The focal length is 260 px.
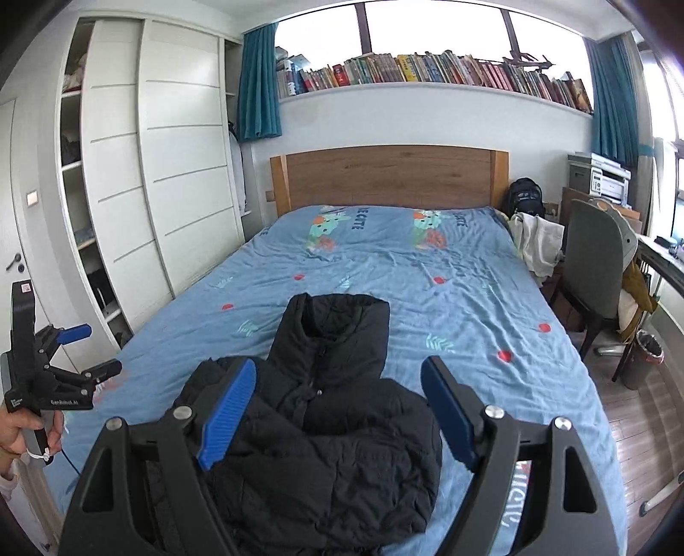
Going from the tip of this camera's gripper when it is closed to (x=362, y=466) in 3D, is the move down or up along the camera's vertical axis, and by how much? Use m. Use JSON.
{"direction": "down", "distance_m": 0.213}

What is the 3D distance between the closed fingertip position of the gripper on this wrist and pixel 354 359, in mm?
422

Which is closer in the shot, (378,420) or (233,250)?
(378,420)

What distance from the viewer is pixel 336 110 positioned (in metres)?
1.447

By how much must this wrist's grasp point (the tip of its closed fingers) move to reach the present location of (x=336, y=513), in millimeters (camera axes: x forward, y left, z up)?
(125, 3, -265)

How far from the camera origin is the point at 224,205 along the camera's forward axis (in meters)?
1.620

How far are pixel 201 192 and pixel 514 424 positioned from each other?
1.734 meters

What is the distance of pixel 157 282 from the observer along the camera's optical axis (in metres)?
1.189

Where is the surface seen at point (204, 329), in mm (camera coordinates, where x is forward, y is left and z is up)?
(778, 437, -139)

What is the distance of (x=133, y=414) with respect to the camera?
1.523ft

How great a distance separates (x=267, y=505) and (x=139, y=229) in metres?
1.337

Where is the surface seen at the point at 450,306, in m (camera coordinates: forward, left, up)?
(0.772, -0.355, -0.060)

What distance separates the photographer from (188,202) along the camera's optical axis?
1311 mm

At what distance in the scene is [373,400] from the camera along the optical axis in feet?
1.448

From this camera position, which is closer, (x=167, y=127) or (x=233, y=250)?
(x=167, y=127)

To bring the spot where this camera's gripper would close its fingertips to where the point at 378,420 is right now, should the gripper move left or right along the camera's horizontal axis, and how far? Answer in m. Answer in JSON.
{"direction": "right", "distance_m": 0.068}

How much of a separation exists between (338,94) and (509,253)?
141.6cm

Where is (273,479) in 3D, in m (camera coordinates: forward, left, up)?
(0.285, 0.089, -0.265)

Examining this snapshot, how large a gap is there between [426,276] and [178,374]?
900mm

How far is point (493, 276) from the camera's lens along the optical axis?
2.999ft

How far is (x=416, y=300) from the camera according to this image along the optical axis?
32.60 inches

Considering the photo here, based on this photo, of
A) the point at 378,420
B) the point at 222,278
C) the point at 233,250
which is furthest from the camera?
the point at 233,250

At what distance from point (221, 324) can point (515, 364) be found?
2.847 ft

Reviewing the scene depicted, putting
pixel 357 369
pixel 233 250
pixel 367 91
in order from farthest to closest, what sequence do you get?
pixel 233 250 > pixel 367 91 > pixel 357 369

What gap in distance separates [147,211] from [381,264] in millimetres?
1207

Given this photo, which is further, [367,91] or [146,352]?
[367,91]

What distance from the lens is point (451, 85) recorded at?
114.3 centimetres
